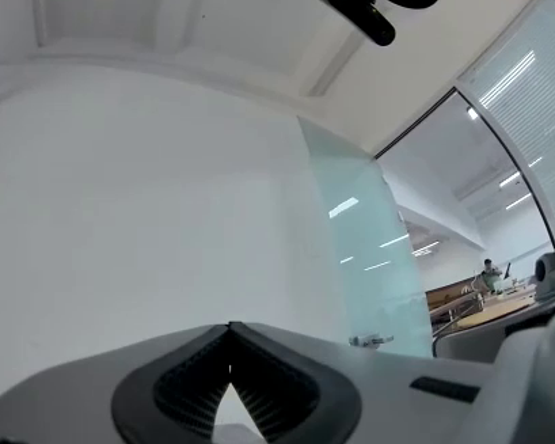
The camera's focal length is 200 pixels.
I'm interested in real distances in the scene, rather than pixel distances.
| line length point (221,63) to point (320,105) | 1.25 m |
| line length point (312,50) to point (312,281) | 2.28 m |
| line length point (387,118) to point (130,189) | 1.97 m |
| point (387,118) camera distance | 1.65 m |
